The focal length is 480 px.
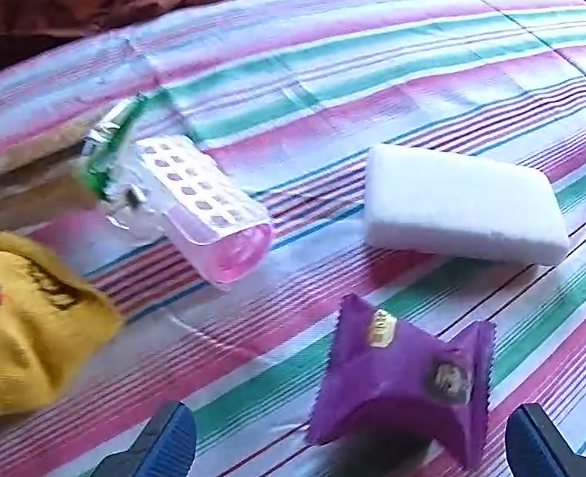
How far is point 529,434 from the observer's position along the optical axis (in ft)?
0.300

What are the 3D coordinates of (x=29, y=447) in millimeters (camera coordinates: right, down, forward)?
(-103, 75, 147)

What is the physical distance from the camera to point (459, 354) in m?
0.149

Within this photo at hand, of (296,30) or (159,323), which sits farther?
(296,30)

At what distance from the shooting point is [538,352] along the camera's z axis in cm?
18.2

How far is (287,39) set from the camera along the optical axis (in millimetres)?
321

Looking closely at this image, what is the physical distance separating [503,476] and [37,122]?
1.001 ft

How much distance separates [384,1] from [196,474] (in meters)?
0.387

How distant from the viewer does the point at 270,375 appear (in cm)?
17.4

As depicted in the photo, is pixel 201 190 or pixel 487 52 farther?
pixel 487 52

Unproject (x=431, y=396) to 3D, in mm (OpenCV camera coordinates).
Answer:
(43, 50, 139)

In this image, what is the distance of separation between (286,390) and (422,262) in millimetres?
87

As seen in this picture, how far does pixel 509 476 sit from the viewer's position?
0.486 feet

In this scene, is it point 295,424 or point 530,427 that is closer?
point 530,427

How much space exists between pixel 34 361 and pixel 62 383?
0.016 meters

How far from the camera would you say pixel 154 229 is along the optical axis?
0.170 metres

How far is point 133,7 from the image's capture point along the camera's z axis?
350 millimetres
